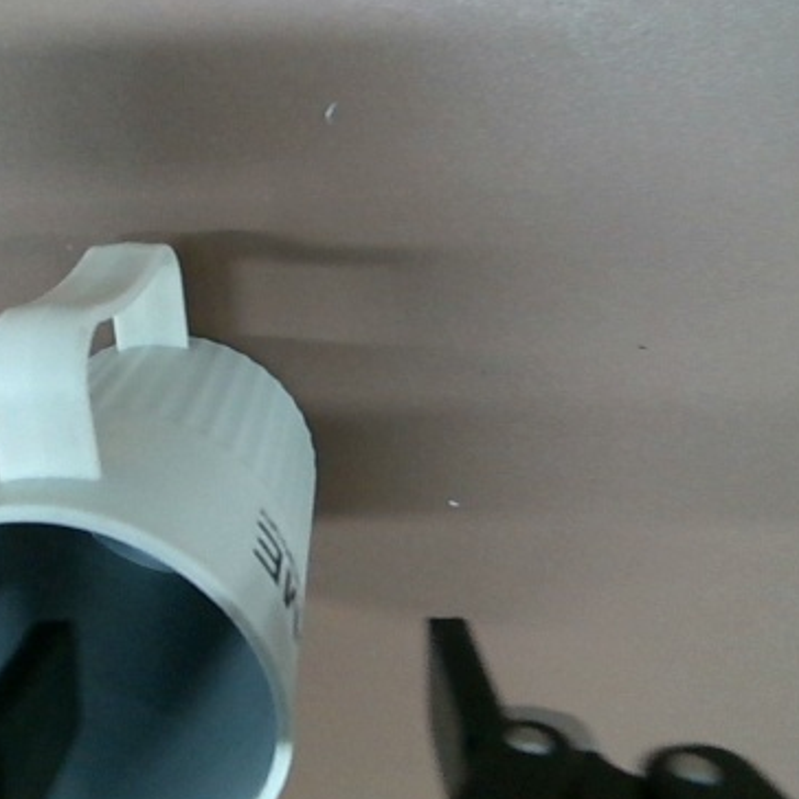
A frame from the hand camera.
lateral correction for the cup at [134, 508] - Left.
